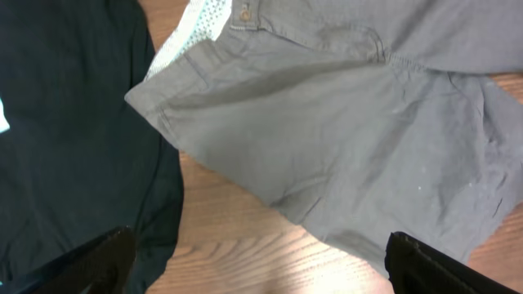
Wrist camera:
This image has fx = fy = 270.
Along the approach direction, how far must the gripper still advance to reach the grey cloth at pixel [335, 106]?
A) 28.1cm B) 16.1cm
A) 28.1cm
The grey cloth, left or right of the fingertips, and how much?
A) left by 9.9cm B) right by 9.9cm
B) right by 9.9cm
